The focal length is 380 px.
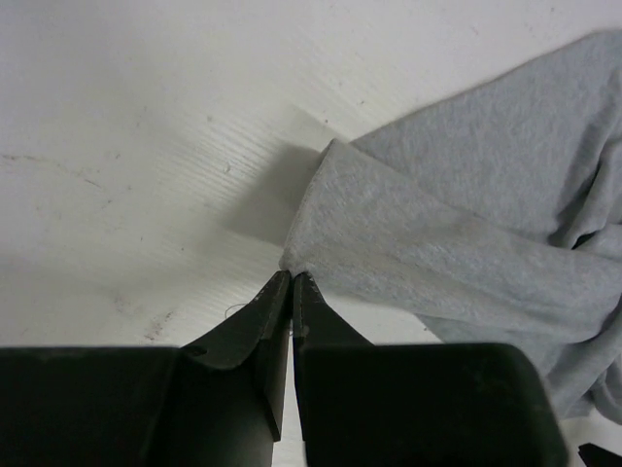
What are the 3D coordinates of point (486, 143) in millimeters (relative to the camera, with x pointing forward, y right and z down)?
(284, 138, -72)

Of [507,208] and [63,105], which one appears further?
[507,208]

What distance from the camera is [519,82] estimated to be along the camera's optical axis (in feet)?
0.967

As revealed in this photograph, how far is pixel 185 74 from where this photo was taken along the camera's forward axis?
179mm

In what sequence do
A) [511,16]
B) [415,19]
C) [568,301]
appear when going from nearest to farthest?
[415,19] → [511,16] → [568,301]

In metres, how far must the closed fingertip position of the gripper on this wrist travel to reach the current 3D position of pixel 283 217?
0.068

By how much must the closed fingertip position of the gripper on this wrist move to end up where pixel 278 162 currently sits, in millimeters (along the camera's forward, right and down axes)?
(56, -9, -58)

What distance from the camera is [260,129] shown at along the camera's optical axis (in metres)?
0.199

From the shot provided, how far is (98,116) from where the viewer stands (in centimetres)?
16.4

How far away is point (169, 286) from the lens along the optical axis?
0.607 feet

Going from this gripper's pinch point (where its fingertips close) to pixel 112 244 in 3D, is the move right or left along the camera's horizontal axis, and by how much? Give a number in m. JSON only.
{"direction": "left", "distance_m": 0.082}

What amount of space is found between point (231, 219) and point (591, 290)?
0.325 meters

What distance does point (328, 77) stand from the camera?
0.215m

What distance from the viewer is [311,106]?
21.2 centimetres

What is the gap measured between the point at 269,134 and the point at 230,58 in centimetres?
4.1

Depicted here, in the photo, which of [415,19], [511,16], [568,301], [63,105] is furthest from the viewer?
[568,301]

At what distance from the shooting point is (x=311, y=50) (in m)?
0.208

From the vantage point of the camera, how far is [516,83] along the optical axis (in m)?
0.293

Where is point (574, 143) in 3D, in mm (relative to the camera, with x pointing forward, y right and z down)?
(339, 245, -86)

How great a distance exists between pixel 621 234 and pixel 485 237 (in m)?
0.171

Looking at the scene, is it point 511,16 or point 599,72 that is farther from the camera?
point 599,72

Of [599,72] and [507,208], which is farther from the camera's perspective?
[599,72]

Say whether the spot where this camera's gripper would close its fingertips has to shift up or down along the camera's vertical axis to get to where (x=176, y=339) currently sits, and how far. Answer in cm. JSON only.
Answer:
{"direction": "down", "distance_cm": 3.4}

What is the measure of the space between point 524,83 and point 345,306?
0.231 metres

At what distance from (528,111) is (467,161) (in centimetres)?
8.2

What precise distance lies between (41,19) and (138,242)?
0.098 metres

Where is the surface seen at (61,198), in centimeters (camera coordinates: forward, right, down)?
(16.0, -10.3, -1.7)
